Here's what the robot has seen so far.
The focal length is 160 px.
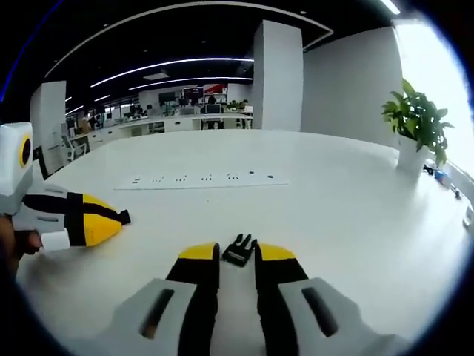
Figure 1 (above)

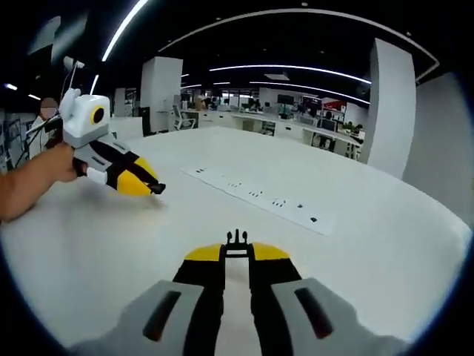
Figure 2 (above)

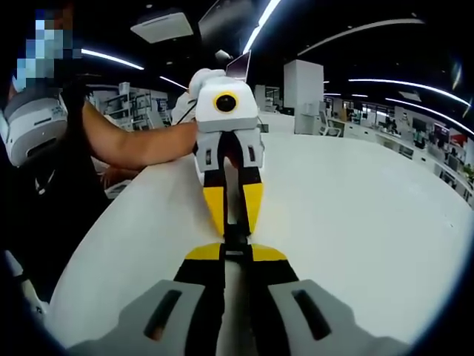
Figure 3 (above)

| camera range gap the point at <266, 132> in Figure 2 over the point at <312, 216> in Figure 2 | 2.90 m |
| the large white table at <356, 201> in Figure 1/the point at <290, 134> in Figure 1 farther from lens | the point at <290, 134> in Figure 1 |
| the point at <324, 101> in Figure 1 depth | 2.34 m |
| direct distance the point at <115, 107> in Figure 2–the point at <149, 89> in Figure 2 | 1.87 m |
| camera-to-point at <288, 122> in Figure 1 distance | 2.35 m |
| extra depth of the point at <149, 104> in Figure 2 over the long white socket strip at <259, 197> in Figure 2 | 3.60 m |
